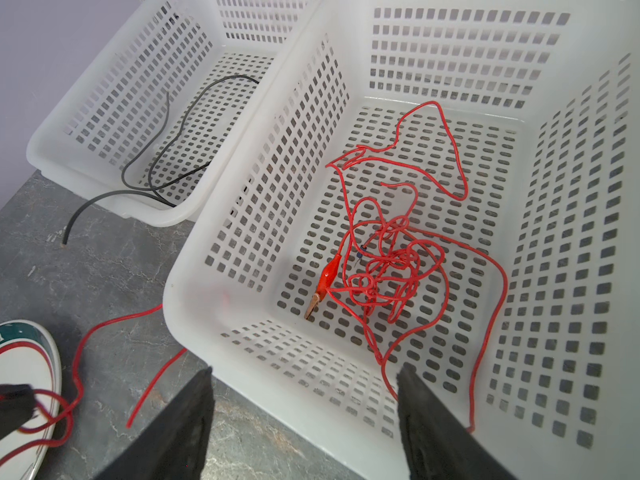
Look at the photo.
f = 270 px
Judging by the wrist camera, the tool tip reaches alignment with the white basket at (549, 82) by moving up.
The plate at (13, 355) lies ahead of the gripper tips, along the gripper axis, by 16.8 centimeters.
Along where the gripper points, the separation between its tips and the white basket at (549, 82) is 21.5 centimeters.
